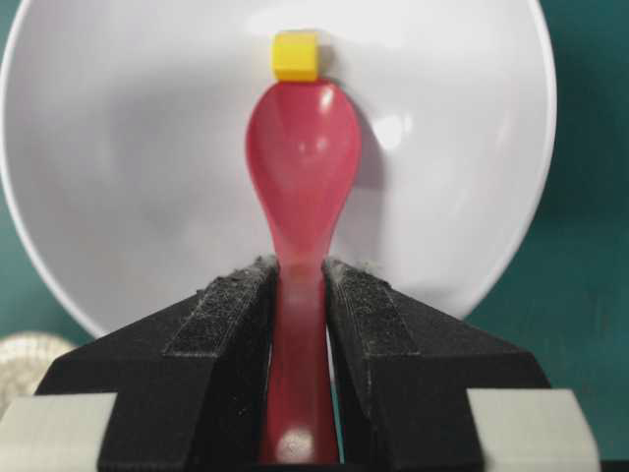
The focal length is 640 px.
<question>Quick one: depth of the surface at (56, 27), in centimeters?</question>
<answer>19.1 centimeters</answer>
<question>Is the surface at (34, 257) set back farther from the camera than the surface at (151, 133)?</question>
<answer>nope</answer>
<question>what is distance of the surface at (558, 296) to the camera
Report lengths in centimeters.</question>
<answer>22.9 centimeters</answer>
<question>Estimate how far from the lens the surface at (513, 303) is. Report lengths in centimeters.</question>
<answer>23.1 centimeters</answer>
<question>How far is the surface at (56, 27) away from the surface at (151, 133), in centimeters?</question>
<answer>4.5 centimeters</answer>
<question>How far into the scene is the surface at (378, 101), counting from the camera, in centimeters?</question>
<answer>22.3 centimeters</answer>
